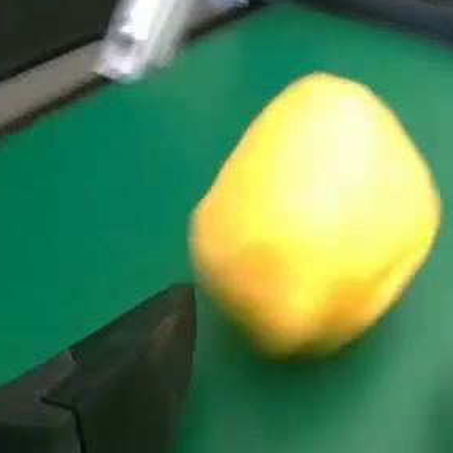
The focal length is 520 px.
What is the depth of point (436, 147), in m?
0.187
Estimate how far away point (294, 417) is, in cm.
11.0
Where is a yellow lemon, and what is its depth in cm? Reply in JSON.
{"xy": [313, 226], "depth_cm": 9.7}
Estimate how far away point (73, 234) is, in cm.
14.7
